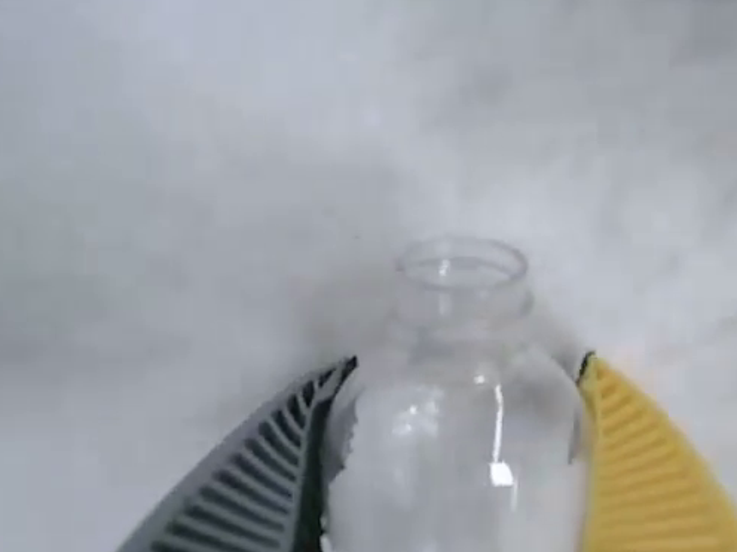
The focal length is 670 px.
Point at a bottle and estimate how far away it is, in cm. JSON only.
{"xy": [455, 431], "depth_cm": 10.2}
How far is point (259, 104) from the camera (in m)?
0.11
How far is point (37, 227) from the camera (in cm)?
11.9
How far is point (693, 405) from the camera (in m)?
0.13
